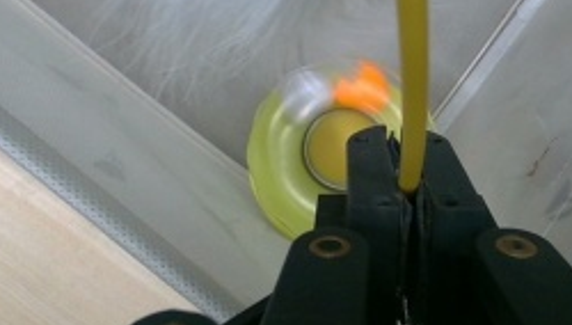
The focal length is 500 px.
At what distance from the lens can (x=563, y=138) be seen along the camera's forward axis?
15.1cm

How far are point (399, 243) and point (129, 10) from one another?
0.865ft

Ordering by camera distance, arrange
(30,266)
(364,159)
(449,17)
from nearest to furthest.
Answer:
(364,159)
(449,17)
(30,266)

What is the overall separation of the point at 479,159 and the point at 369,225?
0.489 feet

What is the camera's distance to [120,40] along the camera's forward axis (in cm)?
30.1

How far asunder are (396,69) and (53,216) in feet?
0.73

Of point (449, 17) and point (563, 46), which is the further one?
point (449, 17)

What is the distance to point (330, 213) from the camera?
0.10 meters

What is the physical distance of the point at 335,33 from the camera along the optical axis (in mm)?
292

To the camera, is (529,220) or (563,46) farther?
(563,46)

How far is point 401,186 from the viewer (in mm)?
88

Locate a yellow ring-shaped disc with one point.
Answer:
(289, 172)

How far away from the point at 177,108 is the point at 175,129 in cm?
1.2

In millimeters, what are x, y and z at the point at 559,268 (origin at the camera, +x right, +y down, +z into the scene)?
(37, 14, 64)

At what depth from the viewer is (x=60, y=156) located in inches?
4.80

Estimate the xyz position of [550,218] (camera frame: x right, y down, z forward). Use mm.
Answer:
(74, 16, 131)

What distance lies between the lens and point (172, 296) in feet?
1.03

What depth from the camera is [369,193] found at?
8.6 centimetres
